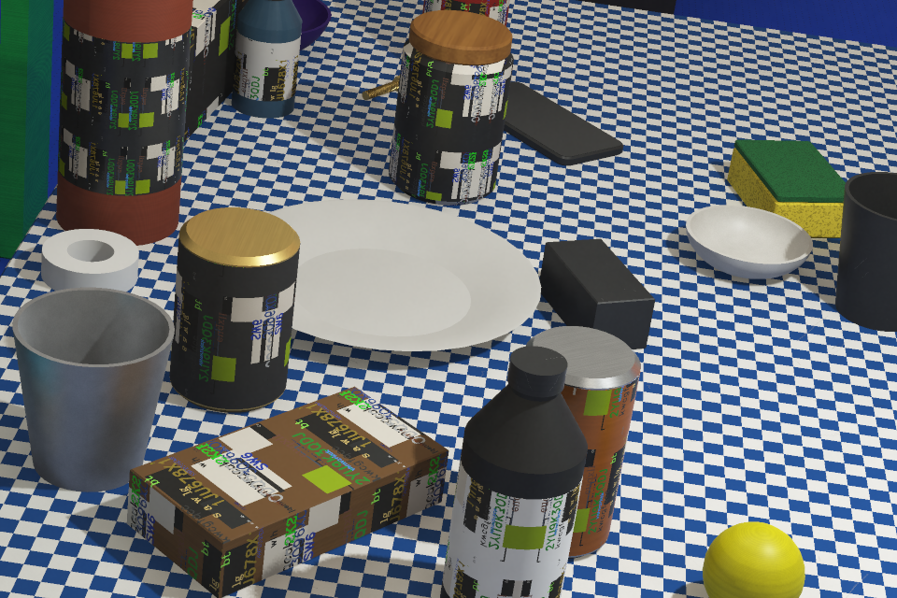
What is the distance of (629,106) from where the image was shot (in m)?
1.798

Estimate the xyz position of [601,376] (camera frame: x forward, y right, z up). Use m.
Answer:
(1.131, 0.084, -0.042)

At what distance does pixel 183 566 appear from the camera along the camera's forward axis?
1130 mm

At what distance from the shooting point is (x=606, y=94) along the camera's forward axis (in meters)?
1.814

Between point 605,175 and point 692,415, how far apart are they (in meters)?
0.364

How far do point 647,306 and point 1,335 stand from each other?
0.431m

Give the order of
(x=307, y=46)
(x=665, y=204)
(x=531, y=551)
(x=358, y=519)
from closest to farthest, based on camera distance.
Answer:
(x=531, y=551), (x=358, y=519), (x=665, y=204), (x=307, y=46)

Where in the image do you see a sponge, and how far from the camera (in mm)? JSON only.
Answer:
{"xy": [790, 183], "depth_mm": 1600}

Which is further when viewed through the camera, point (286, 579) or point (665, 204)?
point (665, 204)

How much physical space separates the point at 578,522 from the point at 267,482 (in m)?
0.178

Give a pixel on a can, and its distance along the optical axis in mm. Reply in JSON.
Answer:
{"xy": [234, 308], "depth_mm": 1240}

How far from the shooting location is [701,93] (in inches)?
72.56

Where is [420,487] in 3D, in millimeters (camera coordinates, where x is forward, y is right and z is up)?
(1199, -16, -110)

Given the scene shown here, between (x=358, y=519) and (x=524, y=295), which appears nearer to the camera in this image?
(x=358, y=519)

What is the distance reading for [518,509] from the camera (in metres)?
1.067

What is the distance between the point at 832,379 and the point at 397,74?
1.820ft

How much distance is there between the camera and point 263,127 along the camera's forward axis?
5.458 ft

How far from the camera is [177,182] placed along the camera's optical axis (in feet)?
4.807

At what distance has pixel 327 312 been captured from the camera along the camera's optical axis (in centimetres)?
139.9
